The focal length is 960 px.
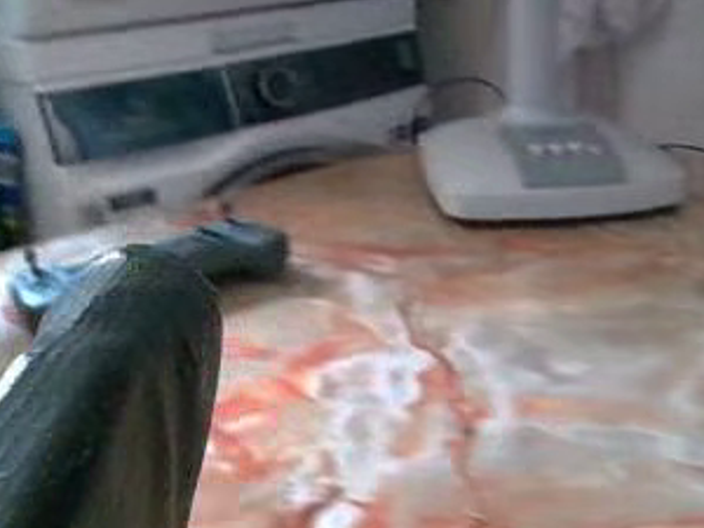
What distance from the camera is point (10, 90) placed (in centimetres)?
105.1

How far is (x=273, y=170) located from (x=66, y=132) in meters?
0.238

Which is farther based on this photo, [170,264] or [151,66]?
[151,66]

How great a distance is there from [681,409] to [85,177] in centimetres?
71.7

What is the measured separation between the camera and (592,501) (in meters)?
0.467

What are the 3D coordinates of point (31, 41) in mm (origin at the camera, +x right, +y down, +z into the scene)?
(-329, -230, 1013)

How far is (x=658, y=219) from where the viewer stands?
833 mm

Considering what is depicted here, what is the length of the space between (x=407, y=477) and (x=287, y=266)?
0.303m

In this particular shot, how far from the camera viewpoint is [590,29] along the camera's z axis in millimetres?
1155

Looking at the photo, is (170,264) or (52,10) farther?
(52,10)

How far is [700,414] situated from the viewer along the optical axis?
1.746 feet

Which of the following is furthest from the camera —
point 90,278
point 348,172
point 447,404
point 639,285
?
point 348,172

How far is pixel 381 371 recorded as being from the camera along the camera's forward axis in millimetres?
602

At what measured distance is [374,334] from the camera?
25.49 inches

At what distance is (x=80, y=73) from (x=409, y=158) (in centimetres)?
36.3

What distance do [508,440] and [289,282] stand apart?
0.877 feet

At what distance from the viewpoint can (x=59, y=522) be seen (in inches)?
2.50

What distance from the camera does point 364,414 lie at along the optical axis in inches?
21.91

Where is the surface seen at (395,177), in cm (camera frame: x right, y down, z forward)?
(4.5, -8.9, 97.9)

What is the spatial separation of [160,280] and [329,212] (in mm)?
795

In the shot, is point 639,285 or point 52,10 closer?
point 639,285

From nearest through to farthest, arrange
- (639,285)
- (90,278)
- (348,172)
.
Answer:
1. (90,278)
2. (639,285)
3. (348,172)

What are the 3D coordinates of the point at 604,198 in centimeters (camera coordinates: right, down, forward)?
(21.9, -5.7, 81.4)
